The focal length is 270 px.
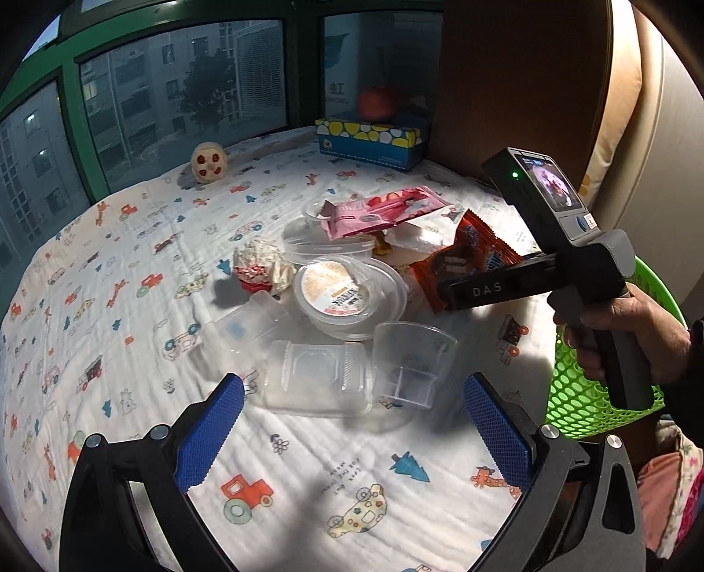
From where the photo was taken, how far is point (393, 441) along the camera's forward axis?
174mm

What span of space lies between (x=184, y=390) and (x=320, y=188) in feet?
1.186

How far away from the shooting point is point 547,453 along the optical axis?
0.053 metres

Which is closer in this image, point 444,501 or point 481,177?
point 444,501

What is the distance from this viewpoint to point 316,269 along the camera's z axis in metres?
0.225

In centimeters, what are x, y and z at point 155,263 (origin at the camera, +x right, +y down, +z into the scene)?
(-27.8, -5.2, 30.9)

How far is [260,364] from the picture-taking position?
21.7 centimetres

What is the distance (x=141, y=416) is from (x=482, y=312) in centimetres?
34.1

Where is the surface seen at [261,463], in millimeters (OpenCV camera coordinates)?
(-65, 117, 162)

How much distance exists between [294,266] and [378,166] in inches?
13.41

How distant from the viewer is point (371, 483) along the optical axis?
0.154 meters

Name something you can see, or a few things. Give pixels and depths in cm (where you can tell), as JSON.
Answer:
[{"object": "lidded round tub", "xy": [347, 295], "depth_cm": 22.0}, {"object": "clear cup", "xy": [409, 365]}, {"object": "tissue box", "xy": [369, 141], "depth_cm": 45.5}, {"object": "crumpled wrapper", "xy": [259, 268], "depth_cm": 23.6}, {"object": "printed cloth", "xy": [131, 308], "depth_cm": 25.6}, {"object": "red fruit", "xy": [378, 104], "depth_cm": 41.1}]

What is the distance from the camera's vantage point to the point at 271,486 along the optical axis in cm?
15.0

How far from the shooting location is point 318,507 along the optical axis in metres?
0.142

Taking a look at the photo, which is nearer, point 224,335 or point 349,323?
point 349,323

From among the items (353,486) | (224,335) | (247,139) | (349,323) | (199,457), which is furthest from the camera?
(247,139)

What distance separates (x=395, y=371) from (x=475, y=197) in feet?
1.222

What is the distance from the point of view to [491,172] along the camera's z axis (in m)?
0.158
